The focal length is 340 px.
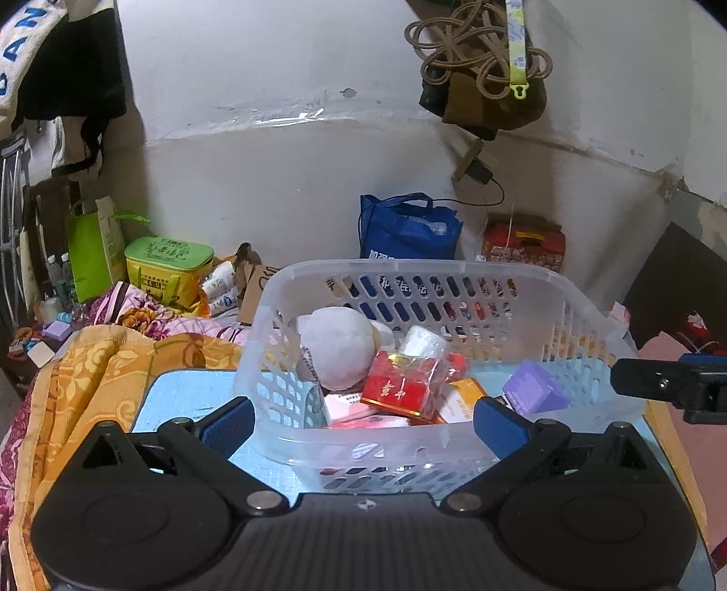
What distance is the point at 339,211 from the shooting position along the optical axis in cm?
90.1

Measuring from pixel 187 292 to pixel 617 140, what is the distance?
54.34 inches

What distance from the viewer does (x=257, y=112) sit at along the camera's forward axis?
2.401 feet

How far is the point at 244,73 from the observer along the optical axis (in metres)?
0.665

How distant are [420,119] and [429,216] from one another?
26.3 cm

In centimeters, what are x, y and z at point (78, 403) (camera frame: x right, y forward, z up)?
(-63.1, 53.9, -17.9)

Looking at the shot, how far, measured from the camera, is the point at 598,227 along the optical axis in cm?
88.1

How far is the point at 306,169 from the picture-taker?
0.829m

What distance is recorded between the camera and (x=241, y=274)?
3.141ft

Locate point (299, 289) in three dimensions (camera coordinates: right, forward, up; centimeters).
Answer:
(-5.5, 28.8, 2.9)

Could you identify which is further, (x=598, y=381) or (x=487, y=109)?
(x=487, y=109)

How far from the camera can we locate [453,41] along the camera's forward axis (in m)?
0.469

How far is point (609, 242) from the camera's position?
0.906 m

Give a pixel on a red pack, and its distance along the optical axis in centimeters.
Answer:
[402, 387], 24.6 centimeters

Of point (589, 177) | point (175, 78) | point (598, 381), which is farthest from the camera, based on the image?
point (589, 177)

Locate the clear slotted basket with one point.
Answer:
(409,291)

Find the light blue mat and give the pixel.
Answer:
(181, 400)

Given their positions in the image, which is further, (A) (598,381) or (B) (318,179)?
(B) (318,179)

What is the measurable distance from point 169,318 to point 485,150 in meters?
0.959

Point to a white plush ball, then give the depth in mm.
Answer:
(338, 348), 267 mm

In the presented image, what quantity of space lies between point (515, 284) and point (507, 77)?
0.443m
